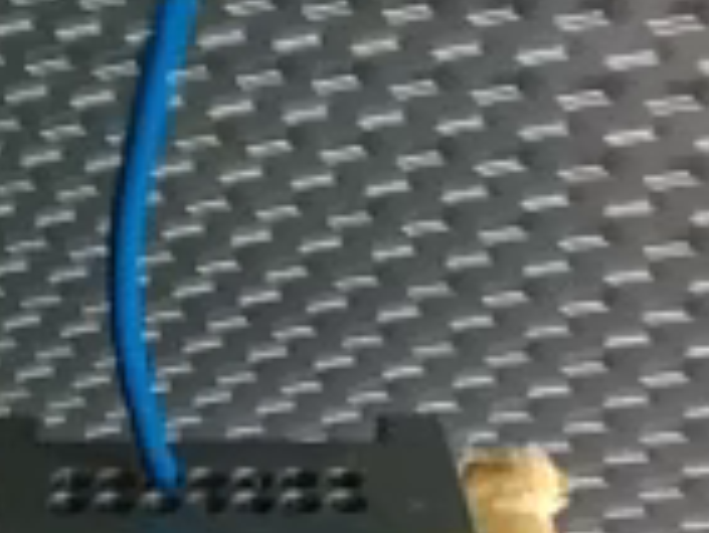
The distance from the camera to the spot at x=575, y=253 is 15 inches.
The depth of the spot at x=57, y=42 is 16 inches.
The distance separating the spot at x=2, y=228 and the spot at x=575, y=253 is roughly 7 inches.
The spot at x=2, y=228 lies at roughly 17 inches from the camera.
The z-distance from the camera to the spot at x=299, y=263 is 16 inches.
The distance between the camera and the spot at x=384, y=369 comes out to 17 inches.
